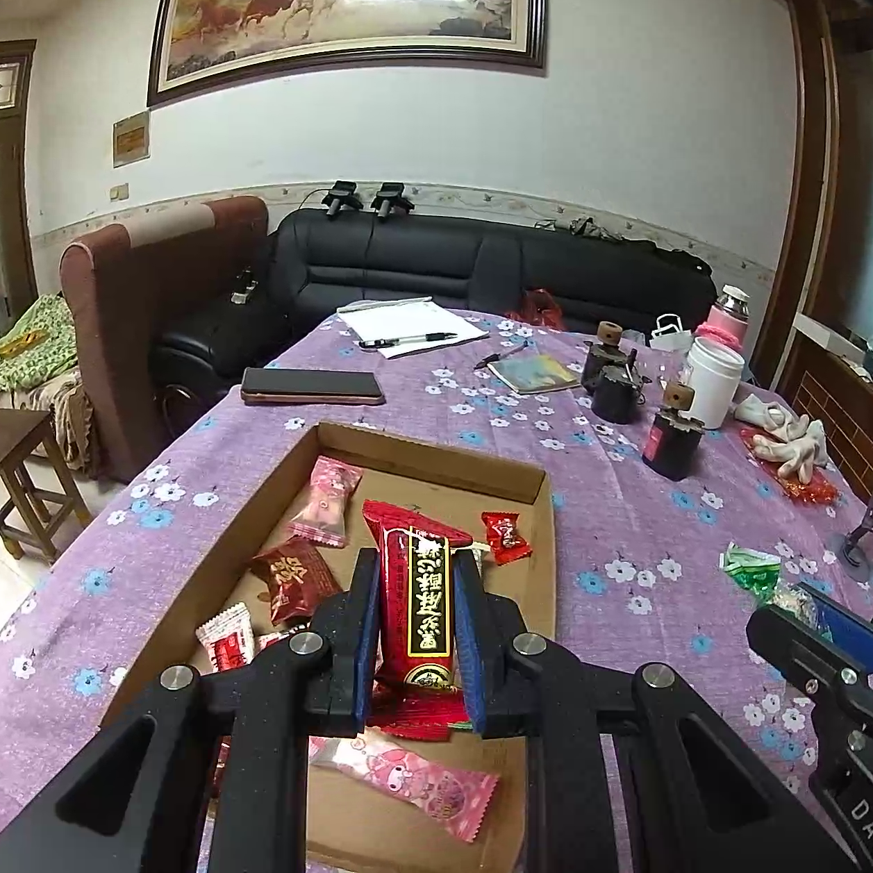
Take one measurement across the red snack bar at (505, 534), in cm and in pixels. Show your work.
Physical size: about 3.8 cm
Edge pixels: (497, 512), (515, 559)
Size in pixels = sqrt((515 - 497)^2 + (559 - 512)^2) = 50 px
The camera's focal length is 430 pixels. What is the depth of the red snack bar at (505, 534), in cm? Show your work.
Distance from the camera = focal length * physical size / size in pixels = 430 * 3.8 / 50 = 32.7 cm
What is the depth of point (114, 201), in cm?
169.0
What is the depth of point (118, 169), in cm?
157.4
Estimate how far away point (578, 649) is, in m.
0.242
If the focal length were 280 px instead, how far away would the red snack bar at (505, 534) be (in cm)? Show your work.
Distance from the camera = focal length * physical size / size in pixels = 280 * 3.8 / 50 = 21.3 cm
